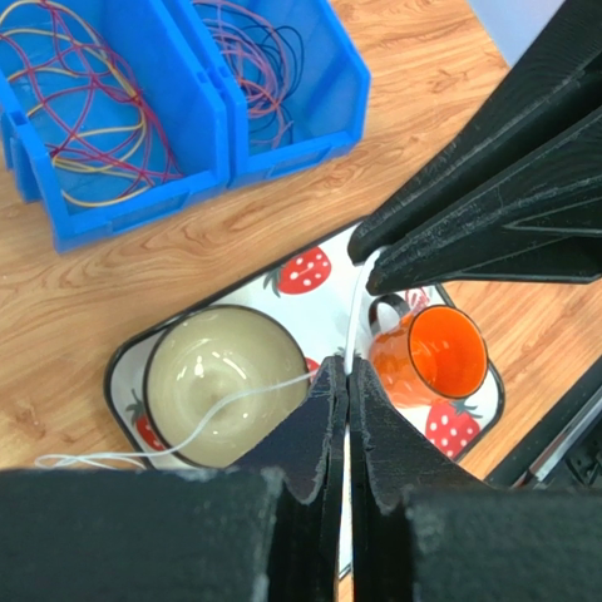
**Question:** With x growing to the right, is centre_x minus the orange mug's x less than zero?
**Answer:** Yes

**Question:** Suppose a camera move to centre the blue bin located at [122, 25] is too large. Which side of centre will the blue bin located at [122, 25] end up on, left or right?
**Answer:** Right

